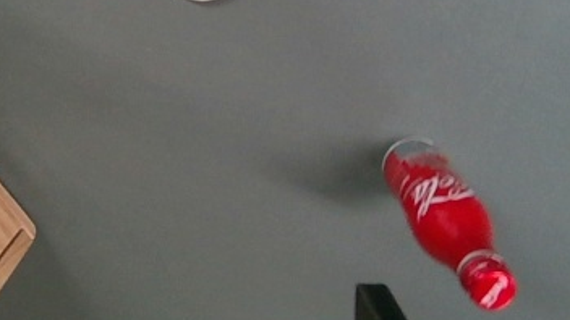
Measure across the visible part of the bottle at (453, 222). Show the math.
True span ≈ 4.8 cm
Endpoints: (422, 245), (480, 204)
Span in the image = √((480 − 422)² + (245 − 204)²) = 71 px
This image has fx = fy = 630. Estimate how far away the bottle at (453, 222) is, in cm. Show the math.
Distance from the camera = focal length × true span ÷ span in the image = 630 × 4.8 ÷ 71 = 42.6 cm
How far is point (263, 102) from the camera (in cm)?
53.6
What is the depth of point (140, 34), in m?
0.53
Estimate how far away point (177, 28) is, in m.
0.52
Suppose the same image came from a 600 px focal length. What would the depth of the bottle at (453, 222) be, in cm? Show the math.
Distance from the camera = focal length × true span ÷ span in the image = 600 × 4.8 ÷ 71 = 40.6 cm
